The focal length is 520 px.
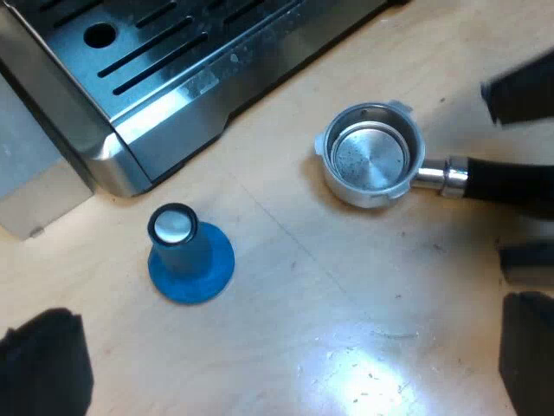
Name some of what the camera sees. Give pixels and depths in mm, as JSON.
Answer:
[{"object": "table", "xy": [346, 328], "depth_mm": 310}, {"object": "espresso machine", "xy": [174, 78], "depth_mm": 305}, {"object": "blue tamper", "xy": [185, 256], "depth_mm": 268}]

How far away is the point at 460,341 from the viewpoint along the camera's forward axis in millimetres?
309

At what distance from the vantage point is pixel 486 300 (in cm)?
31.8

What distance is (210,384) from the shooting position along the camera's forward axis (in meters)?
0.298

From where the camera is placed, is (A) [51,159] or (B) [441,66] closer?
(A) [51,159]

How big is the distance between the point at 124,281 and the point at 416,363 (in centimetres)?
17.9

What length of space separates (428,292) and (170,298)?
155 millimetres

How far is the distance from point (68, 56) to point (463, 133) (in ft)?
0.839

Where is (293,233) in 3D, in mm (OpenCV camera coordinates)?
(6, 8, 331)

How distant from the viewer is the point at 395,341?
1.011 feet

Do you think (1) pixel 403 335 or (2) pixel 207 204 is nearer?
(1) pixel 403 335

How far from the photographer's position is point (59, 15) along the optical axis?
1.049 ft

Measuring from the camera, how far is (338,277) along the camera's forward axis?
1.055 ft

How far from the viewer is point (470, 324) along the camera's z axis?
31.3 cm

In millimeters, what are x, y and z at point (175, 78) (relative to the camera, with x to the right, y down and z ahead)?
(-63, -82, 305)

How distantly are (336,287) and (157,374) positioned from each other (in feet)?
0.379

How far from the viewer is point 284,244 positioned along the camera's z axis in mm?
329

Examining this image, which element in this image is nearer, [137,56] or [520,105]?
[520,105]
